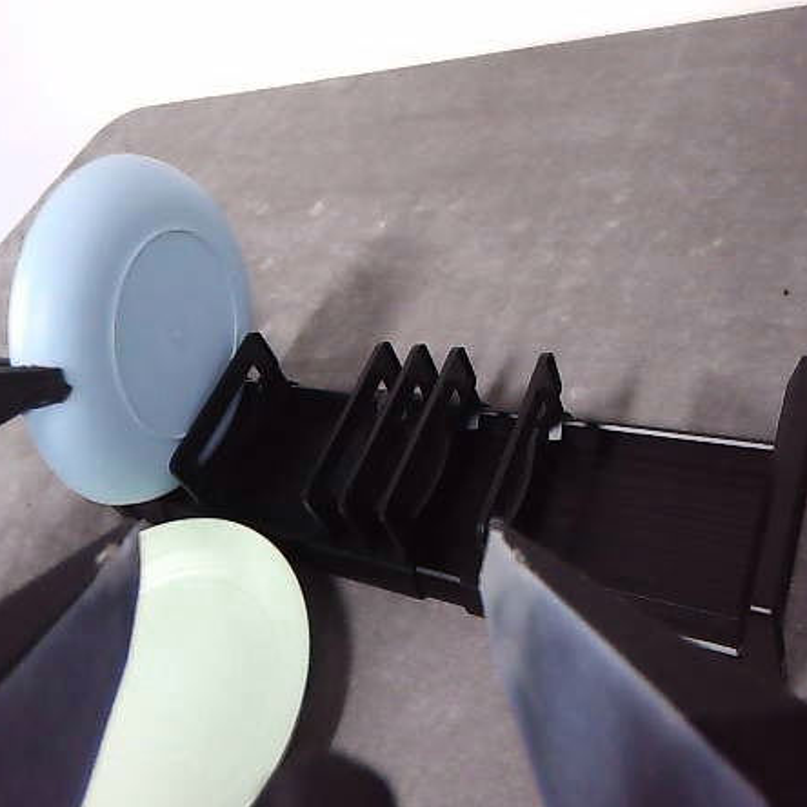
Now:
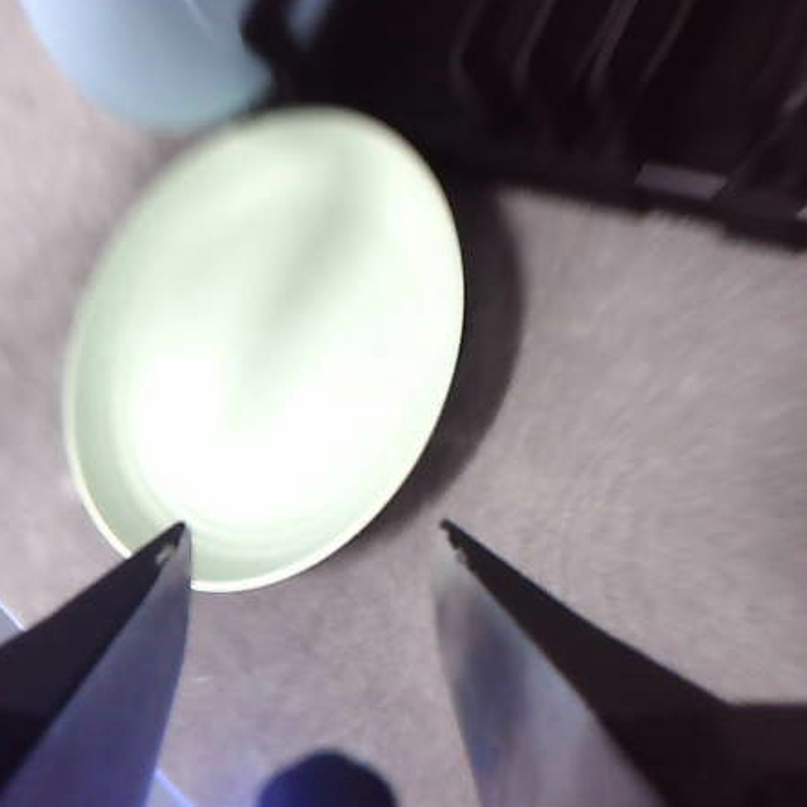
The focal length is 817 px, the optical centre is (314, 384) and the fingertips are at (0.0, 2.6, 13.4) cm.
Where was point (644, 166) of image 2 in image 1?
[417, 568]
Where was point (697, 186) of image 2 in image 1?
[449, 577]
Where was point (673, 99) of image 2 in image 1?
[435, 526]
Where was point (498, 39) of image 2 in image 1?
[330, 487]
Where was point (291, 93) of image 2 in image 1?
[191, 508]
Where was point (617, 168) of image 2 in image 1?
[403, 566]
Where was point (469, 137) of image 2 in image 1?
[314, 542]
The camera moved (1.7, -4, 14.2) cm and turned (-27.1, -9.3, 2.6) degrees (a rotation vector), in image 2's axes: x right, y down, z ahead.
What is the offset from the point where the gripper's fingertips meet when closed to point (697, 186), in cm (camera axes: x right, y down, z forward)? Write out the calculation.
In image 1: (449, 577)
Lens distortion: small
Corrected for the turn = (449, 577) rotated by (27.1, 9.3, -2.6) degrees = (593, 172)
Disparity in x = 593 - 697 = -104 px
Pixels from centre = 593 - 314 = 279 px
Depth = (focal length · move right - pixels from centre · move ahead) / disparity = (817 · 1.7 - 279 · 14.2) / (-104) = (1388.9 - 3961.8) / (-104) = -2572.9 / (-104) = 24.7 cm
Right of the camera = (x - centre x) · depth / focal length = (697 - 314) · 24.7 / 817 = 11.6 cm
Down from the camera = (y - centre y) · depth / focal length = (186 - 384) · 24.7 / 817 = -6.0 cm
From the fingertips = (right, down, depth) - fingertips = (11.6, -6.0, 24.7) - (0.0, 2.6, 13.4) = (11.6, -8.6, 11.3) cm
Between the fingers? no
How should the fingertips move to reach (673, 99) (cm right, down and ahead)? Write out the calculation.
In image 1: (435, 526)
Lens distortion: small
Corrected for the turn = (435, 526) rotated by (27.1, 9.3, -2.6) degrees = (582, 118)
Disparity in x = 582 - 673 = -91 px
Pixels from centre = 582 - 314 = 268 px
Depth = (focal length · move right - pixels from centre · move ahead) / disparity = (817 · 1.7 - 268 · 14.2) / (-91) = (1388.9 - 3805.6) / (-91) = -2416.7 / (-91) = 26.6 cm
Right of the camera = (x - centre x) · depth / focal length = (673 - 314) · 26.6 / 817 = 11.7 cm
Down from the camera = (y - centre y) · depth / focal length = (99 - 384) · 26.6 / 817 = -9.3 cm
From the fingertips = (right, down, depth) - fingertips = (11.7, -9.3, 26.6) - (0.0, 2.6, 13.4) = (11.7, -11.9, 13.2) cm
Between the fingers? no
